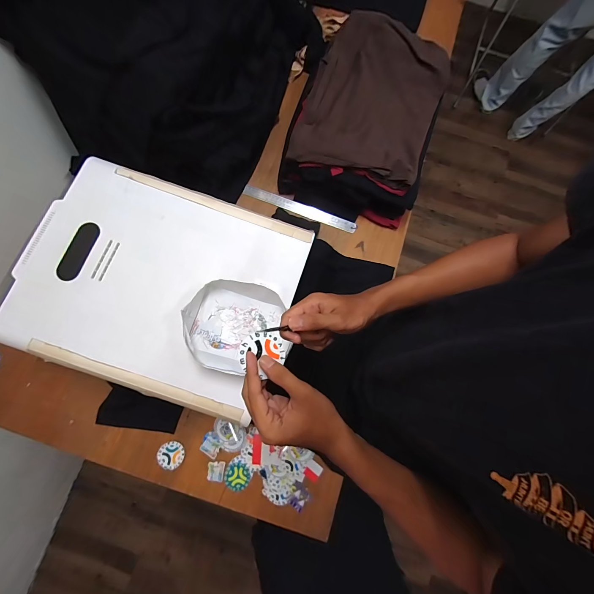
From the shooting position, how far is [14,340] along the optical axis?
0.524 meters

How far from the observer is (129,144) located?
24.16 inches

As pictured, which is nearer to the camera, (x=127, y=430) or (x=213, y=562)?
(x=127, y=430)

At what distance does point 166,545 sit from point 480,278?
64.77 inches

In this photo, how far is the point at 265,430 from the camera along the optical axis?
31.1 centimetres

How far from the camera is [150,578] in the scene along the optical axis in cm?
124.0

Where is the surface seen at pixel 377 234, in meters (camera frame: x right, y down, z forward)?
(0.220, -0.171, 0.783)

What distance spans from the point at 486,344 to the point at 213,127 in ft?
2.190

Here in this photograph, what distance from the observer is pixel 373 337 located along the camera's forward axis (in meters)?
0.566

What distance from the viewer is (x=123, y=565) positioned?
125.3 cm

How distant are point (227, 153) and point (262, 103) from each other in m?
0.181

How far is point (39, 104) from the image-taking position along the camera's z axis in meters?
0.653

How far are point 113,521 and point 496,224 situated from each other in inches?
98.21

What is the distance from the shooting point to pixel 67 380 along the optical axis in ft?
2.183

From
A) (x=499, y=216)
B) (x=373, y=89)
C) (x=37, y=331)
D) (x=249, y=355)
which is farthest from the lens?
(x=499, y=216)

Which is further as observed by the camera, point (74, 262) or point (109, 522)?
point (109, 522)

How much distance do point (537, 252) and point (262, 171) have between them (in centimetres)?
66.1

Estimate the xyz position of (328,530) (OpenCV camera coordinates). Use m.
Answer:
(0.068, 0.496, 0.611)

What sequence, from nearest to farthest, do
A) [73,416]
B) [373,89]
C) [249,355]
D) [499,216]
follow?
[249,355] < [73,416] < [373,89] < [499,216]

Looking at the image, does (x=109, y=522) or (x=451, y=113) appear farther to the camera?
(x=451, y=113)

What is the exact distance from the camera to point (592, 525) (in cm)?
17.3

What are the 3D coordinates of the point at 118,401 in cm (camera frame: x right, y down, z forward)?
(-40.8, 23.9, 65.7)

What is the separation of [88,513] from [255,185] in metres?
1.619
